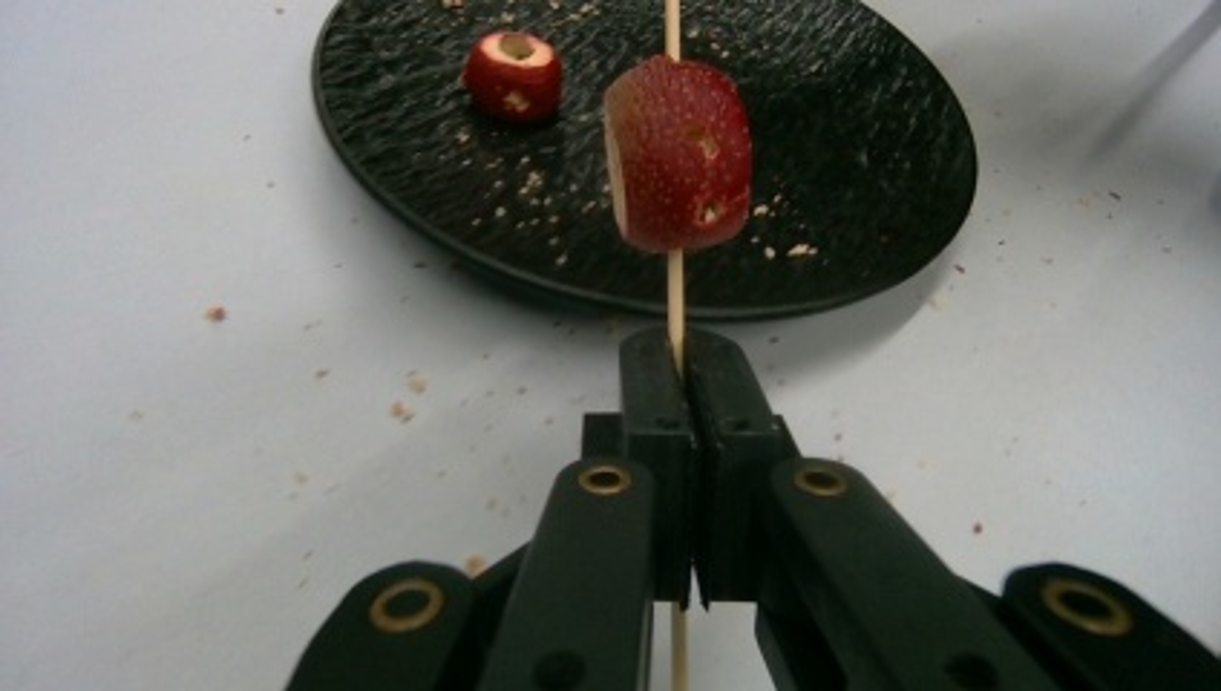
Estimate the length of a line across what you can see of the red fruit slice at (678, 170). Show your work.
Physical size ≈ 2.6 cm
Opposite edges: (678, 61), (678, 249)
Size in the image = 249 - 61 = 188 px
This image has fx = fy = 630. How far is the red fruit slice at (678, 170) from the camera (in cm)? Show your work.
Depth = focal length · physical size / size in the image = 630 · 2.6 / 188 = 8.7 cm
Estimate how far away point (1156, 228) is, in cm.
22.3
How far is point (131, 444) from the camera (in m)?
0.13
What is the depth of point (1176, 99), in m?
0.28
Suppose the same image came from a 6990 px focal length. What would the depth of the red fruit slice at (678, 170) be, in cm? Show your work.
Depth = focal length · physical size / size in the image = 6990 · 2.6 / 188 = 96.7 cm
